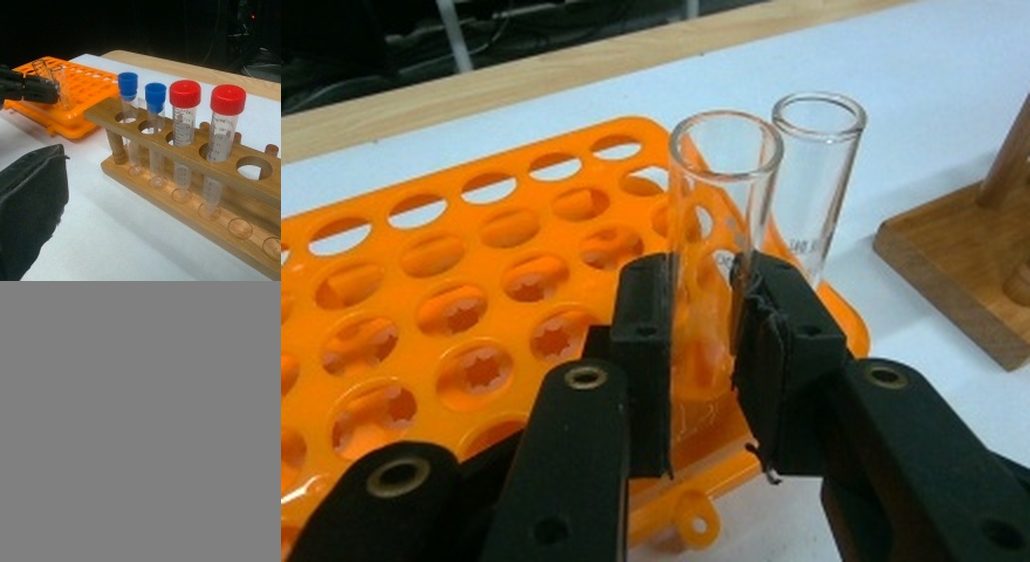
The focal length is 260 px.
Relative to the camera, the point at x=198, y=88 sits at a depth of 0.16 metres.
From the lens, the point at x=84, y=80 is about 0.41 metres away.
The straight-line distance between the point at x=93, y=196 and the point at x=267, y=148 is 0.18 metres.
